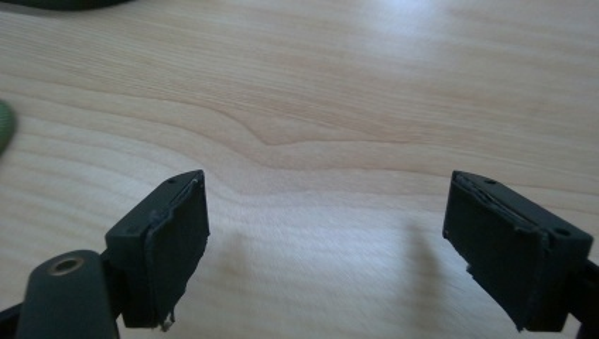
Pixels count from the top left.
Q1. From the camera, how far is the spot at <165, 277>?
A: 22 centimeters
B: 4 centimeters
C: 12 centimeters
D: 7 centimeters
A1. D

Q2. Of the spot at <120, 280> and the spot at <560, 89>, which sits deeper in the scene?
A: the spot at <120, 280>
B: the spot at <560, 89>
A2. B

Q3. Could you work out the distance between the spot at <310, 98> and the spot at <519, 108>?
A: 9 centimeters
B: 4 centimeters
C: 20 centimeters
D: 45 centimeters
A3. A

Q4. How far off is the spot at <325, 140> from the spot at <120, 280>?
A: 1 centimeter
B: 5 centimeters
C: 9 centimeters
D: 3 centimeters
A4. C

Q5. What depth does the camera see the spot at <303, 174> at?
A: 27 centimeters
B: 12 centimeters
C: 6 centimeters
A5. B

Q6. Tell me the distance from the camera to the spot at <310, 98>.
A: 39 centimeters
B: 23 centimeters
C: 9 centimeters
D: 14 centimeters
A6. D

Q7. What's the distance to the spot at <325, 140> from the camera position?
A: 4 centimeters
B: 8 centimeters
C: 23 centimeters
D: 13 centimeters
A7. D

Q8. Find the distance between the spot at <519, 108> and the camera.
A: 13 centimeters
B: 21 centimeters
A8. A

